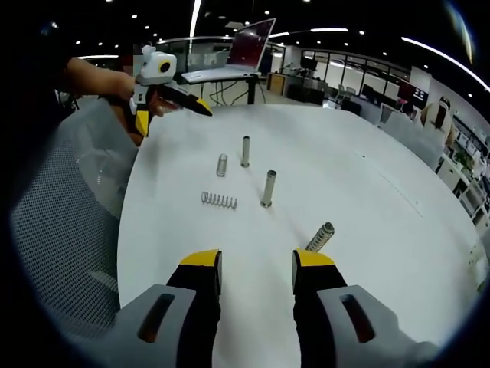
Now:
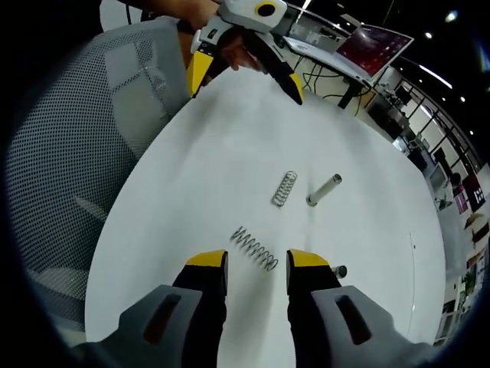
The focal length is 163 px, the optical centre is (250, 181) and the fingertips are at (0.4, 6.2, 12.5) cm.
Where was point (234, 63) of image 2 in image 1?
[158, 111]
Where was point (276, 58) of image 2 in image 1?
[183, 95]
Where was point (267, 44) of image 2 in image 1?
[174, 89]
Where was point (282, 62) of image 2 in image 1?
[187, 96]
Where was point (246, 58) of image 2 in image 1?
[165, 105]
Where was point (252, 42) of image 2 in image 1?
[164, 92]
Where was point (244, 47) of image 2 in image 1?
[161, 97]
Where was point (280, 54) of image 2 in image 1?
[185, 91]
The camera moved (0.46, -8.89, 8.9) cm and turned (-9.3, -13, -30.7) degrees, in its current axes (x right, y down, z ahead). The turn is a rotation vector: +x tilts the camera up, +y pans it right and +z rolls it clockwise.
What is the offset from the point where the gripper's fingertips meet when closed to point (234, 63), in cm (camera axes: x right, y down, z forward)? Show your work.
In image 1: (158, 111)
Lens distortion: too large to triangulate
Depth: about 20.9 cm
Right of the camera: about -2.6 cm
Down from the camera: about -18.9 cm
Offset = (right, down, depth) - fingertips = (-2.6, -18.9, 20.9) - (0.4, 6.2, 12.5) = (-3.0, -25.1, 8.4) cm
Is that point where the fingertips would close? no
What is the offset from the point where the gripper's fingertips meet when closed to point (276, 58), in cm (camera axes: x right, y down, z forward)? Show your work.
In image 1: (183, 95)
Lens distortion: too large to triangulate
Depth: about 17.9 cm
Right of the camera: about 3.6 cm
Down from the camera: about -17.3 cm
Offset = (right, down, depth) - fingertips = (3.6, -17.3, 17.9) - (0.4, 6.2, 12.5) = (3.2, -23.5, 5.4) cm
Is that point where the fingertips would close? no
